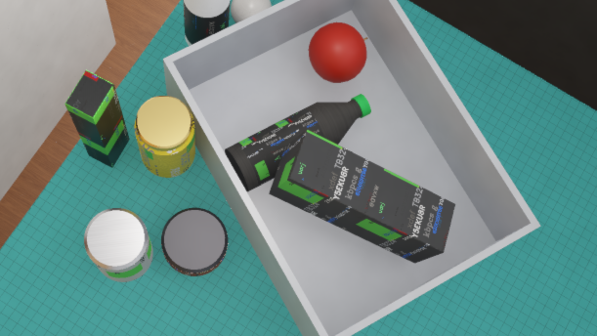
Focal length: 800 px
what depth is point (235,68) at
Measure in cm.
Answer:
about 110.8cm
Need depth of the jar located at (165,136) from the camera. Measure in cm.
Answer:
about 94.0cm
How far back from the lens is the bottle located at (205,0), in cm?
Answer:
about 97.6cm
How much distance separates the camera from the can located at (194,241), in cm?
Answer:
about 100.2cm
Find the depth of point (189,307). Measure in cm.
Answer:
about 101.3cm
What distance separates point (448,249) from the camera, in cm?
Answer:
about 107.2cm
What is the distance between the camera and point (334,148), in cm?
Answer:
about 96.8cm
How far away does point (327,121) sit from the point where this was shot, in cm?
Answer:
about 103.5cm
